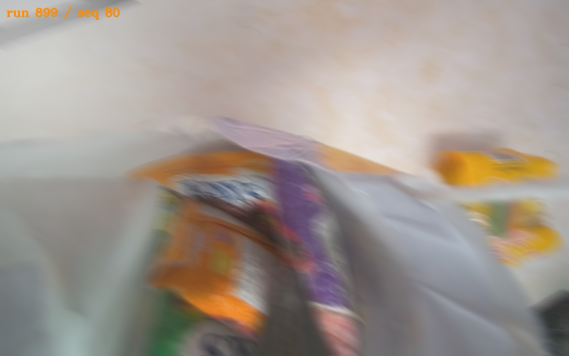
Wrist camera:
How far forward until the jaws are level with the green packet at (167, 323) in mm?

13 millimeters in the pointing direction.

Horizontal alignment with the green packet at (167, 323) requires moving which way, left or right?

I'm going with left.

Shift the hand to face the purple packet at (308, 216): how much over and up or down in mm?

13 millimeters to the right and 12 millimeters up to line up with the purple packet at (308, 216).

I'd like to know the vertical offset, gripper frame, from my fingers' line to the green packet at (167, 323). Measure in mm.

A correction of 54 millimeters down.

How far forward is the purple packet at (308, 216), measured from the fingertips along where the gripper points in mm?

32 millimeters along the approach axis.

